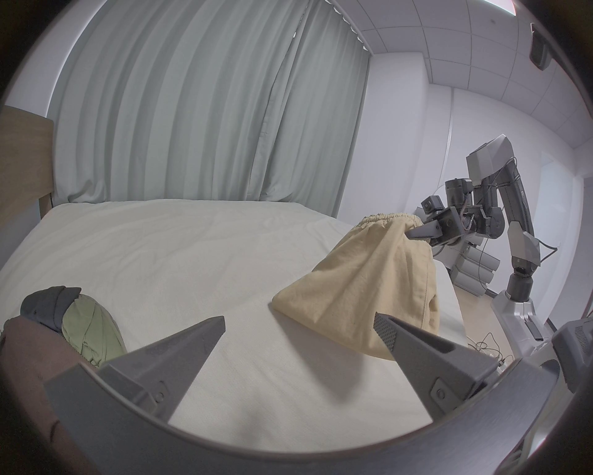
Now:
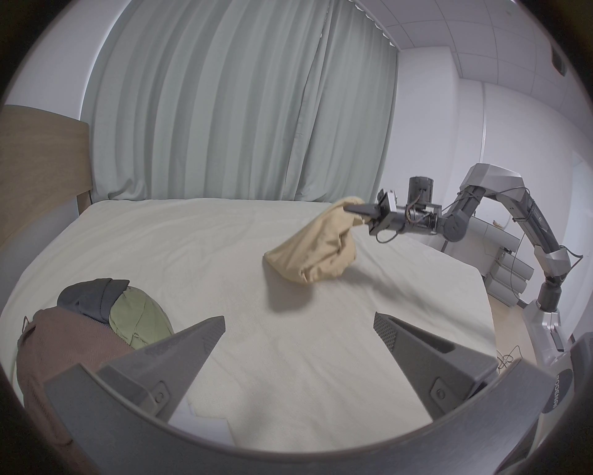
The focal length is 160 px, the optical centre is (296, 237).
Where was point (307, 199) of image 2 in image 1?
[272, 199]
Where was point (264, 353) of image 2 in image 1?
[212, 361]
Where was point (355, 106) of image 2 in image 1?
[323, 107]
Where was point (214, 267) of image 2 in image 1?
[166, 271]
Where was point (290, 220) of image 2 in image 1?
[252, 220]
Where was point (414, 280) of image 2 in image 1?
hidden
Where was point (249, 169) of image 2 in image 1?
[211, 168]
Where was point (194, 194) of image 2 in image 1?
[154, 195]
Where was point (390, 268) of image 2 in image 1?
hidden
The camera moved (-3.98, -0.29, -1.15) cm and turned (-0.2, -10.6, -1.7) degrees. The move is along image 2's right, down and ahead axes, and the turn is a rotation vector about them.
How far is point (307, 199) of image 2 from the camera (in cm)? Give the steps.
Match in image 1: (272, 199)
Lens distortion: small
Without the rotation = (272, 199) rotated by (0.2, 10.6, 1.7) degrees = (303, 199)
Parallax in x = 303 - 307 = -4 px, too small to triangulate
Depth ~ 145.0 cm
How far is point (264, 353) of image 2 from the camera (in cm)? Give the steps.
Match in image 1: (212, 361)
Lens distortion: too large to triangulate
Depth ~ 20.0 cm
